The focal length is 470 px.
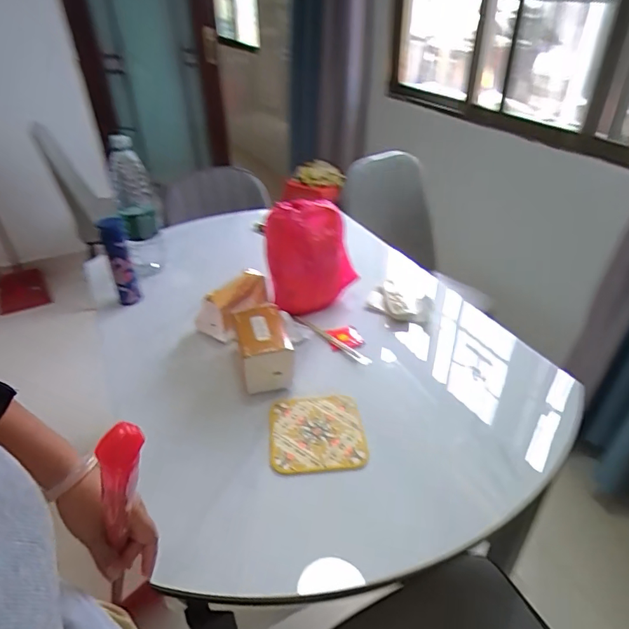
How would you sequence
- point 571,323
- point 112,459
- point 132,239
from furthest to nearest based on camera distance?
point 571,323 > point 132,239 > point 112,459

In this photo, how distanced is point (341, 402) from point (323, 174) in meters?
1.819

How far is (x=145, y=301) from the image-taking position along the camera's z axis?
44.77 inches

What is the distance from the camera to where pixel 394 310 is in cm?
101.9

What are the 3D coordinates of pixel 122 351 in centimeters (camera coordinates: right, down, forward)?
(-44.6, 8.5, 109.7)

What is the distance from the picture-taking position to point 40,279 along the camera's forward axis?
246.3cm

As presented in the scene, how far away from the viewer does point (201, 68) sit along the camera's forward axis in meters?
2.194

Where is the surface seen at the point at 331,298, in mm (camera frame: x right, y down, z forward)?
(37, -33, 1004)

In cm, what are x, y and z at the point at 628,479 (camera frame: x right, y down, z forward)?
(100.1, 52.6, 151.0)

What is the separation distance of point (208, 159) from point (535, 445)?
2.194 m

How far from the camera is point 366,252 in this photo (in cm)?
136.2

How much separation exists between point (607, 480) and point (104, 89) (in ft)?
8.577

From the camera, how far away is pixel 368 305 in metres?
1.048

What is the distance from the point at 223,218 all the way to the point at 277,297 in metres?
0.513

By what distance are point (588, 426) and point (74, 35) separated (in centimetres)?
263.5

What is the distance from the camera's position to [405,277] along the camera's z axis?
4.189 ft

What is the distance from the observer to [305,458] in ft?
2.383

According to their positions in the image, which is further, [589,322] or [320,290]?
[589,322]

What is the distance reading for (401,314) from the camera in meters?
1.016

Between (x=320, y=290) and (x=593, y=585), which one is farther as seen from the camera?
(x=593, y=585)

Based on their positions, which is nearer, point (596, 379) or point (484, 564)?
point (484, 564)

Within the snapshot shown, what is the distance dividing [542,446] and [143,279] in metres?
2.134

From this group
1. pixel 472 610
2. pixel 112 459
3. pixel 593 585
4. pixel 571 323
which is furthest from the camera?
pixel 571 323
